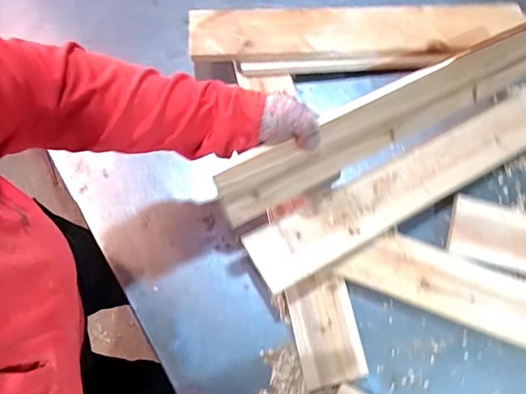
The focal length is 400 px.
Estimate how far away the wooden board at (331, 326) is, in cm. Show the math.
Edge pixels: (312, 278), (338, 384)
Physical size ~ 13.8 cm
Size in pixels = sqrt((338 - 312)**2 + (384 - 278)**2) = 109 px
Depth = focal length * physical size / size in pixels = 400 * 13.8 / 109 = 50.6 cm
